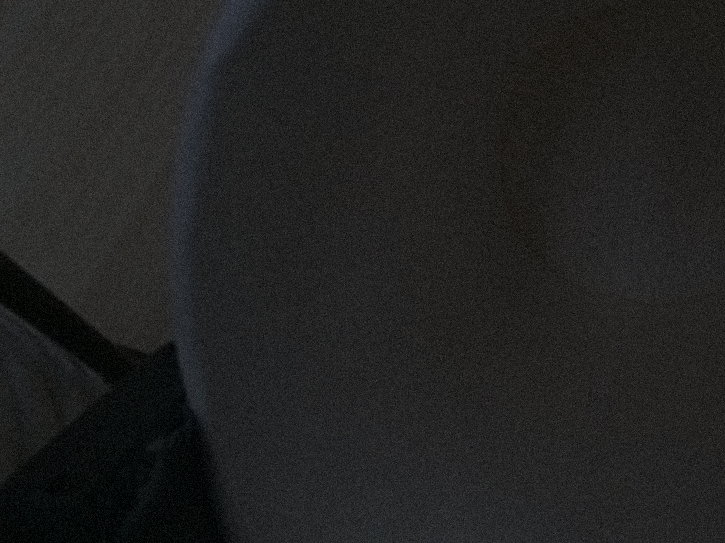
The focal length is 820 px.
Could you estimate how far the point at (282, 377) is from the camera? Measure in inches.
3.3 inches

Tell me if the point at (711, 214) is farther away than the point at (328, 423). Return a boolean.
true

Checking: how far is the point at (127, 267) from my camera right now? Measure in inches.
10.1 inches

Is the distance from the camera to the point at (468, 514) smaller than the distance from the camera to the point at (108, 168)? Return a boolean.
true

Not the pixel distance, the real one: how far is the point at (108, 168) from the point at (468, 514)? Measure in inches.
8.3 inches

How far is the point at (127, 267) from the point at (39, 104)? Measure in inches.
2.7 inches

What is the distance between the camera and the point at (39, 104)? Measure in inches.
11.2 inches

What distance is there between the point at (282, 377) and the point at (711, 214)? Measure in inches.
2.7 inches

